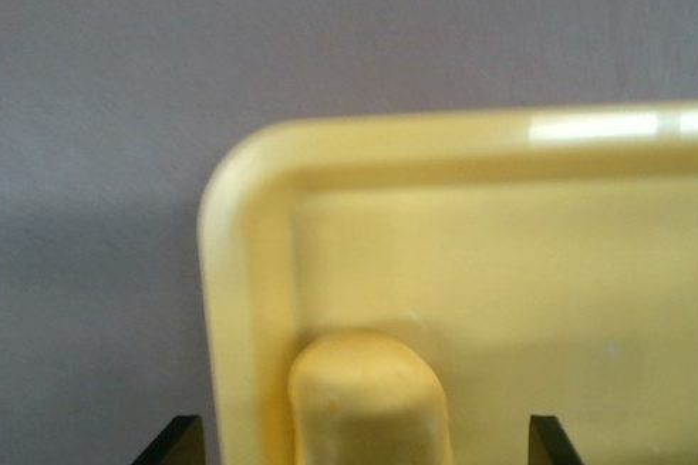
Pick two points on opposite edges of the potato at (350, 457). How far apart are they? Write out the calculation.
True size: about 5.7 cm
Edges: (294, 460), (452, 453)
Size in pixels = sqrt((452 - 294)^2 + (460 - 453)^2) = 158 px
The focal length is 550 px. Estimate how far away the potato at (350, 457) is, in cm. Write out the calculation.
Depth = focal length * true size / size in pixels = 550 * 5.7 / 158 = 19.8 cm
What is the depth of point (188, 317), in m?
0.224
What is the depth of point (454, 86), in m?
0.211
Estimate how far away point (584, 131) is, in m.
0.184
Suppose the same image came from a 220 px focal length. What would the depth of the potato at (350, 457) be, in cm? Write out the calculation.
Depth = focal length * true size / size in pixels = 220 * 5.7 / 158 = 7.9 cm
